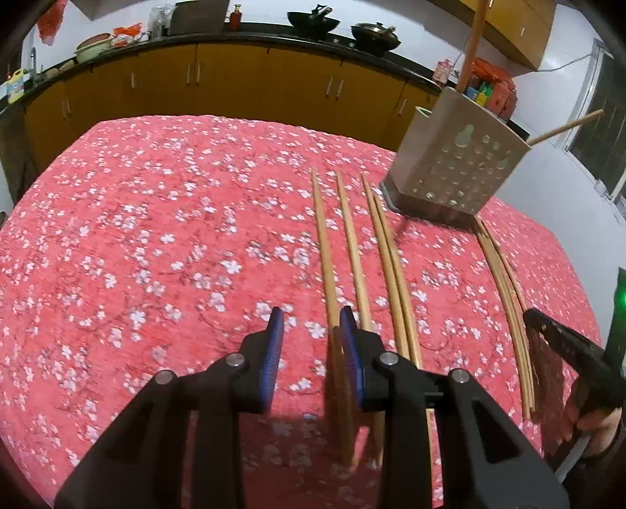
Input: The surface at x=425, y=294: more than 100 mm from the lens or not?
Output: Yes.
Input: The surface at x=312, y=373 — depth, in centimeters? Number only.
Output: 12.5
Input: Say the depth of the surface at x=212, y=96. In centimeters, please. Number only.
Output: 101.3
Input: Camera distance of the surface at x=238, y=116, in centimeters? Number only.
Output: 113.7
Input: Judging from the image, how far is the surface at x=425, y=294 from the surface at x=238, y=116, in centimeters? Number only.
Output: 134.6
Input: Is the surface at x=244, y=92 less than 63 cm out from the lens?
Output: No.
